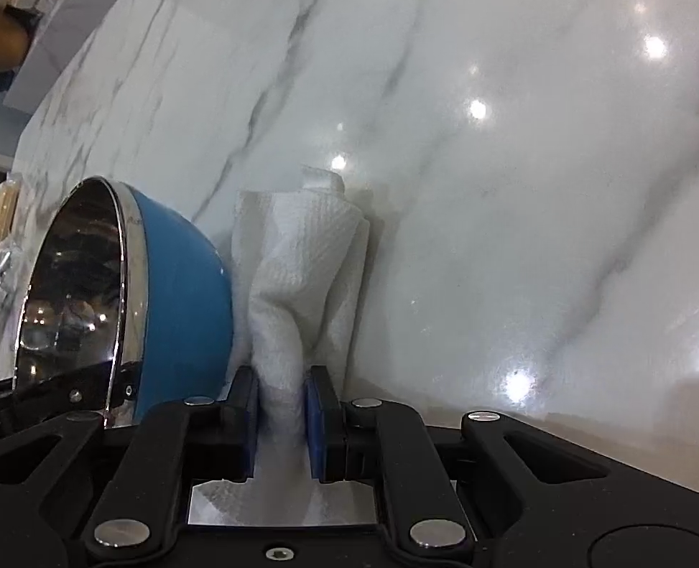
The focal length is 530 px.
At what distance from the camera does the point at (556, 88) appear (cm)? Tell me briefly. The estimated depth of the point at (556, 88) from the camera is 13.4 cm.
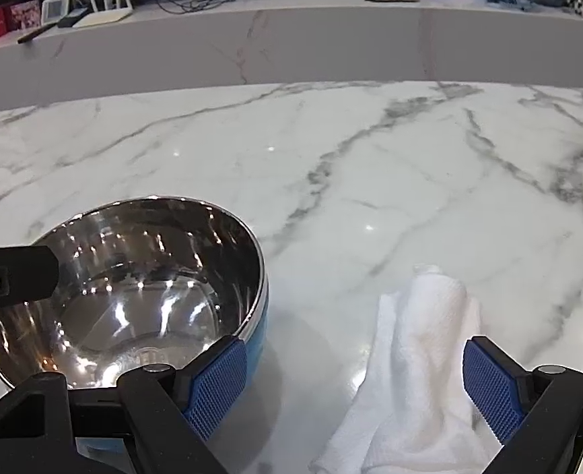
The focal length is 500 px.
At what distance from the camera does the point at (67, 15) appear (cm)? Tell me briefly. The estimated depth of the point at (67, 15) from the camera is 154.3 cm.
